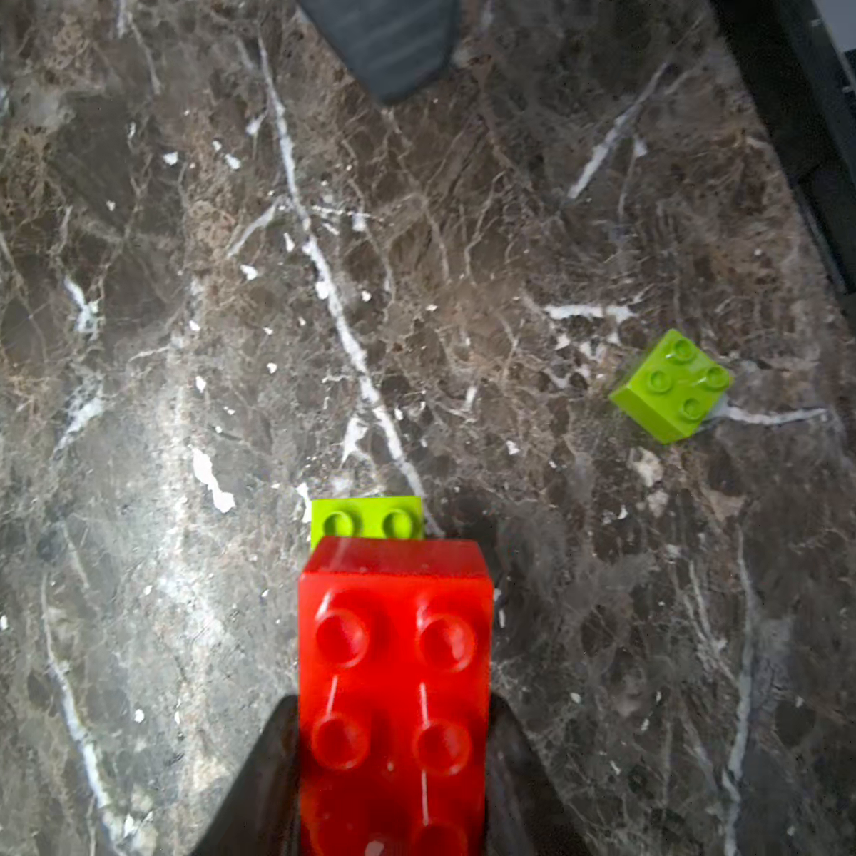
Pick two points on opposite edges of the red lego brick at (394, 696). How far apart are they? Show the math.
Actual size ~ 3.0 cm
Edge pixels: (299, 696), (488, 696)
Size in the image = 488 - 299 = 189 px
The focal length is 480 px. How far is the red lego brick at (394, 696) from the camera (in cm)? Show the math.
Depth = focal length * actual size / size in the image = 480 * 3.0 / 189 = 7.6 cm
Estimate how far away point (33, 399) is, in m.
0.22
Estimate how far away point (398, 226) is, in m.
0.23
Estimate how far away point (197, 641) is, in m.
0.21
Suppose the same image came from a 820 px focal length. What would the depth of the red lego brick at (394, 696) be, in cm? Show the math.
Depth = focal length * actual size / size in the image = 820 * 3.0 / 189 = 13.0 cm
